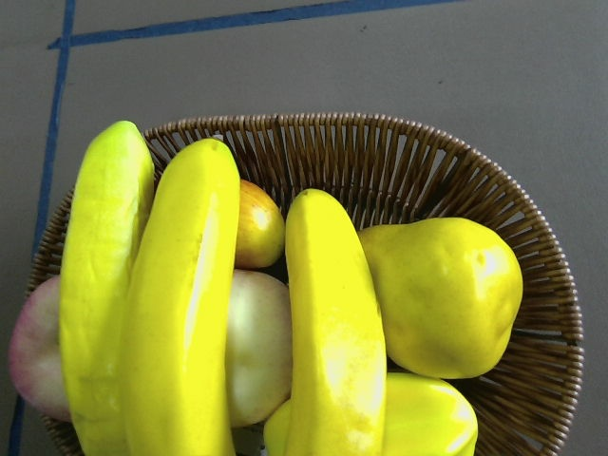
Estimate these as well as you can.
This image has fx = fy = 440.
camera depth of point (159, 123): 32.4 centimetres
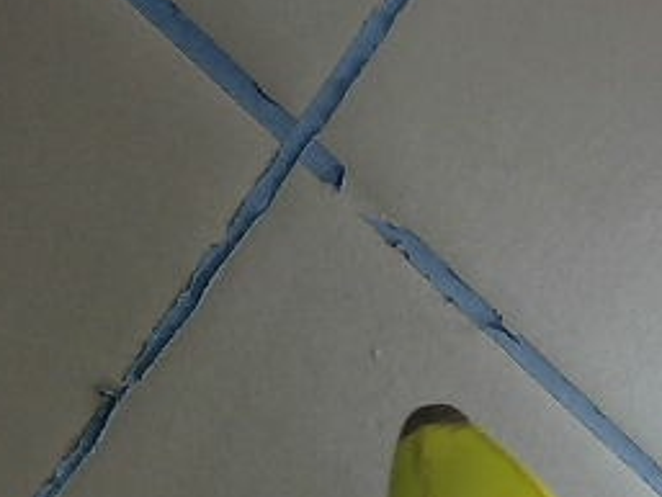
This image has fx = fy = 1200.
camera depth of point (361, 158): 44.5 centimetres
